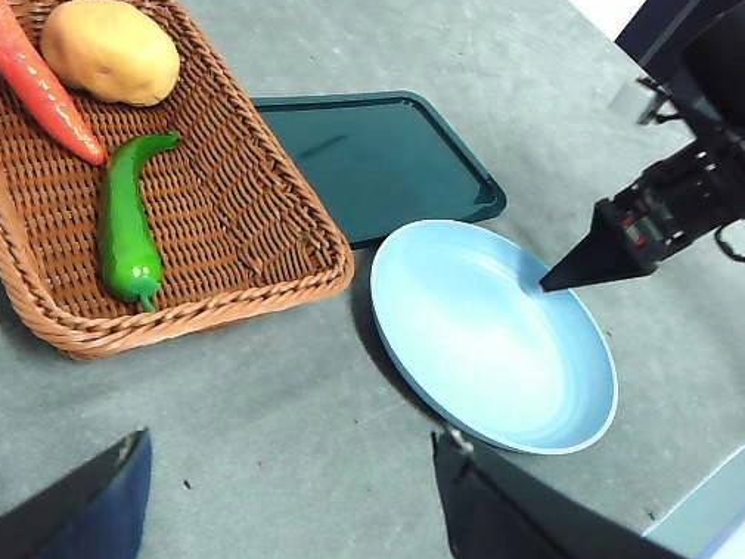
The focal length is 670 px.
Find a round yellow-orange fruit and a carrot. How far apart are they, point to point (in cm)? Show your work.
Round yellow-orange fruit: at (112, 49), depth ≈ 43.3 cm
Carrot: at (19, 58), depth ≈ 40.3 cm
Difference across the image ≈ 5.0 cm
Depth difference = 43.3 − 40.3 = 3.0 cm
Distance = √(difference across the image² + depth difference²) = √(5.0² + 3.0²) = 5.8 cm
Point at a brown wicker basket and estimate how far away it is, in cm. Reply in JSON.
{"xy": [257, 292], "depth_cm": 35.1}
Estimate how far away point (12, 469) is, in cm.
31.4
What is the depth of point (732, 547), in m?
0.469
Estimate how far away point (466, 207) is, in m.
0.590
